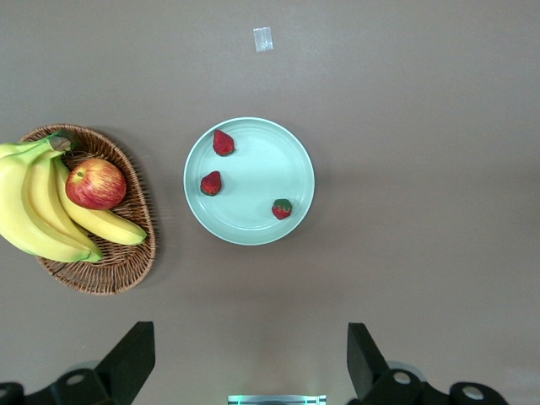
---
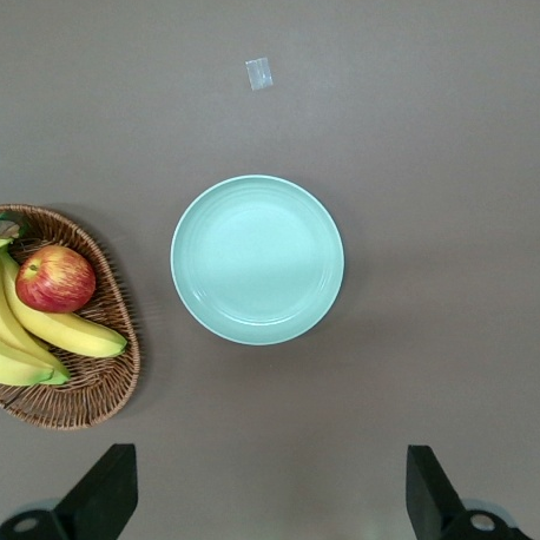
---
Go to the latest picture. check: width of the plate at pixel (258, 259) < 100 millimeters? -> no
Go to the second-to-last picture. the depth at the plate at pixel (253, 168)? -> The distance from the camera to the plate at pixel (253, 168) is 507 millimeters.
